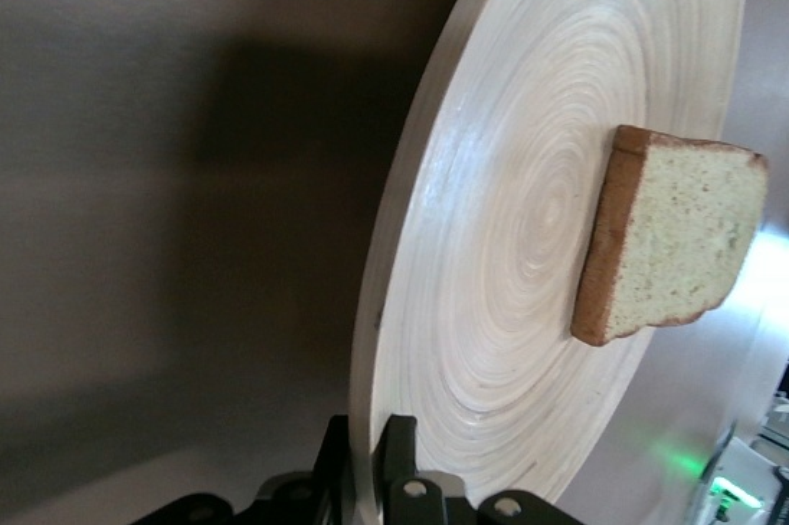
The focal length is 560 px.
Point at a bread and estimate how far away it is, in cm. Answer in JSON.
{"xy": [680, 202], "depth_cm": 26.6}
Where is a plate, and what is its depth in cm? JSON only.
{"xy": [596, 19], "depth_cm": 19.6}
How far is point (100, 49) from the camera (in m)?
0.119
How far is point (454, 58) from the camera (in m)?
0.114
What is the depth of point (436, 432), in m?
0.200
